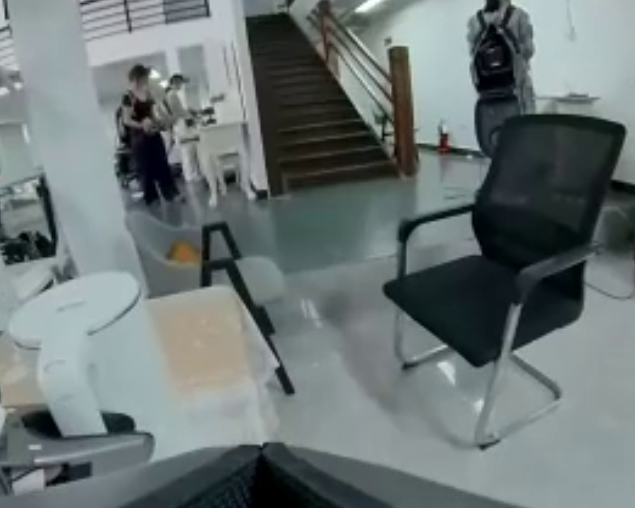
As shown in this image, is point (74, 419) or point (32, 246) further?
point (32, 246)

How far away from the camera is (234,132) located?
319.9cm

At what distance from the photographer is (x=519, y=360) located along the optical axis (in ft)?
4.721

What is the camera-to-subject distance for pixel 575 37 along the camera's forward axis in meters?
2.621

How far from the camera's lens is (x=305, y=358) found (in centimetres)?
161.0

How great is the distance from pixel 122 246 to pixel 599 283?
2607 millimetres

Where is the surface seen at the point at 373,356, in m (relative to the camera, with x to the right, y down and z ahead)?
(0.253, 0.450, 1.607)

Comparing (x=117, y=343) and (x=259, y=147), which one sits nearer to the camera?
(x=117, y=343)

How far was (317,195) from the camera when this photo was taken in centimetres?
322.1

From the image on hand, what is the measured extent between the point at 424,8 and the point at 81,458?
219.70 inches

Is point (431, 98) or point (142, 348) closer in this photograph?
point (142, 348)

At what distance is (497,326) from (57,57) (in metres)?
1.737

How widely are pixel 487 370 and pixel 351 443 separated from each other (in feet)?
2.218

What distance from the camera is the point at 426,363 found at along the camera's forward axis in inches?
60.54

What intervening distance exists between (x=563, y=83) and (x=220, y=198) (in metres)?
3.332

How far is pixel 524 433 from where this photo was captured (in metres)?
1.151

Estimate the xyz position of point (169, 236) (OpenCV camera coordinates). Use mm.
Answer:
(-604, -73, 1425)

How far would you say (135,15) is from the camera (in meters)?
5.156

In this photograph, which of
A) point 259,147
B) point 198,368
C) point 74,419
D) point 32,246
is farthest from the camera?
point 259,147

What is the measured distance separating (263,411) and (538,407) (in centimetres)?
119.7

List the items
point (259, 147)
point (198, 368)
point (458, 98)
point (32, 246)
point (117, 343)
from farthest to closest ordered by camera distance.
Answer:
point (458, 98) → point (259, 147) → point (32, 246) → point (198, 368) → point (117, 343)

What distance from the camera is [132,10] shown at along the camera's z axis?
5.093 metres

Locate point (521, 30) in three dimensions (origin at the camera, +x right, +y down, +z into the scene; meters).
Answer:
(1.384, -1.467, 2.142)
